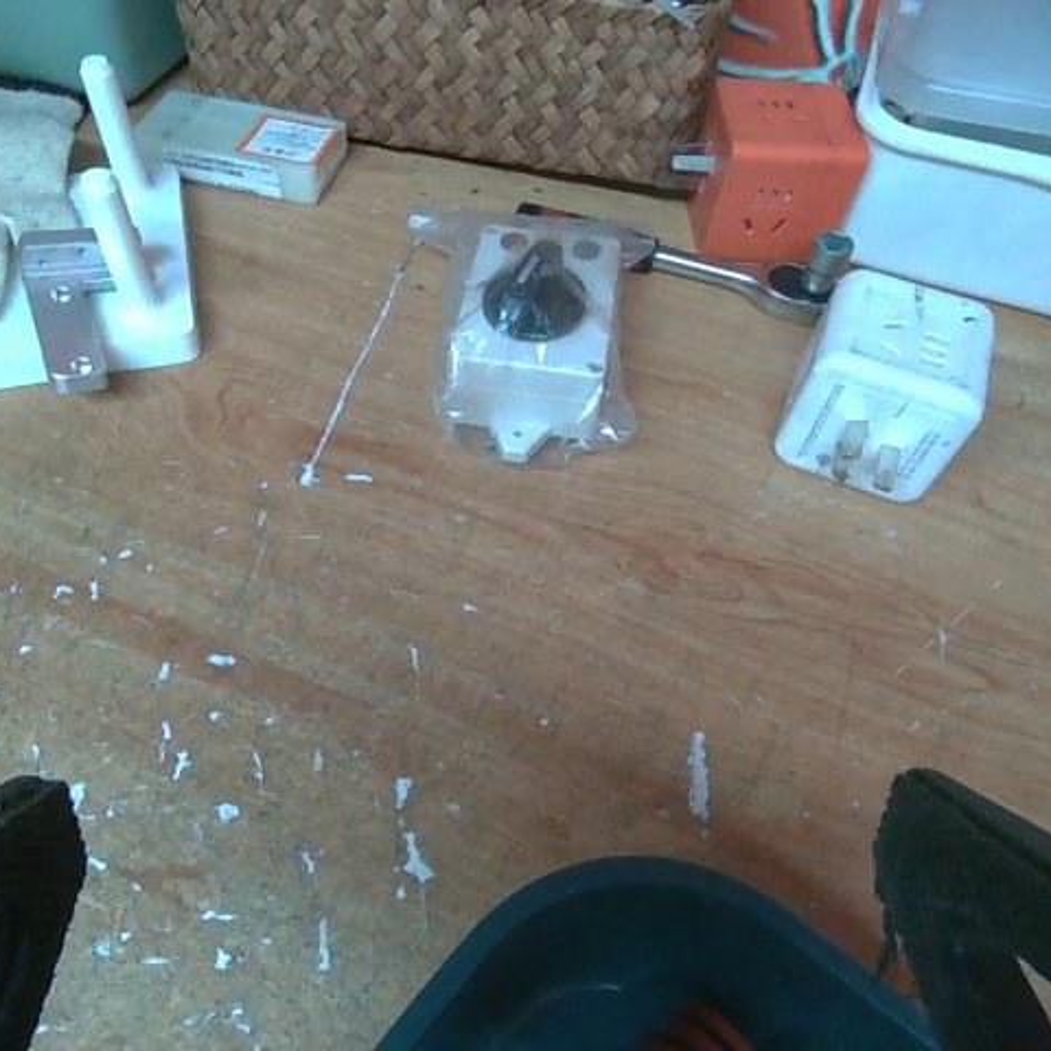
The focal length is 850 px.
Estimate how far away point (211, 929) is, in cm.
23.1
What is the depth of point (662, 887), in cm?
17.9
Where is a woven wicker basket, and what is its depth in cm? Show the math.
Pixel: (557, 86)
Edges: (206, 91), (706, 91)
Apparent size = 706 − 206 = 500 px
True size ≈ 24.7 cm
Depth = focal length × true size / apparent size = 850 × 24.7 / 500 = 42.0 cm
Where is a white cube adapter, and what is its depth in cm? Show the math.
Pixel: (887, 393)
Edges: (860, 488), (923, 285)
Apparent size = √((923 − 860)² + (488 − 285)²) = 213 px
True size ≈ 7.6 cm
Depth = focal length × true size / apparent size = 850 × 7.6 / 213 = 30.3 cm
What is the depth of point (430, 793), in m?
0.255
